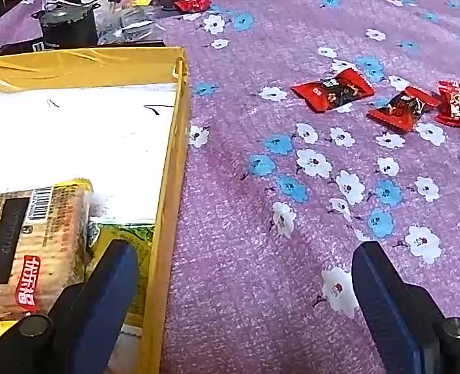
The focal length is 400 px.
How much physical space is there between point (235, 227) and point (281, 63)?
0.616ft

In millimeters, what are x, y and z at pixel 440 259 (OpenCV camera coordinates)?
(123, 46, 212)

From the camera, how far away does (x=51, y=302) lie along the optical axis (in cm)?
14.5

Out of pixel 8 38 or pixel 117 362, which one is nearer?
pixel 117 362

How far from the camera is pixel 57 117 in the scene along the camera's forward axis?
0.989ft

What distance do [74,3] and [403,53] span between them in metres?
0.347

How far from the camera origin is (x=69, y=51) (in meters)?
0.296

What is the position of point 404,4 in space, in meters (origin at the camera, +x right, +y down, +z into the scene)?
(0.222, -0.227, 0.434)

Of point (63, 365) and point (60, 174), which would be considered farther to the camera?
point (60, 174)

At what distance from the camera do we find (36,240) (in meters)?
0.171

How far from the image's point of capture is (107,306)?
9.4 cm

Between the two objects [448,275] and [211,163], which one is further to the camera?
[211,163]

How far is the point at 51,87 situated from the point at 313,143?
22.4cm

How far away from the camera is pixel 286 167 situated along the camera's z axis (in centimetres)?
24.6

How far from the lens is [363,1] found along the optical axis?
1.449 ft

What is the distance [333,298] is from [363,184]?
9.3 centimetres

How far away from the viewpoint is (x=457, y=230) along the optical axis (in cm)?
22.4
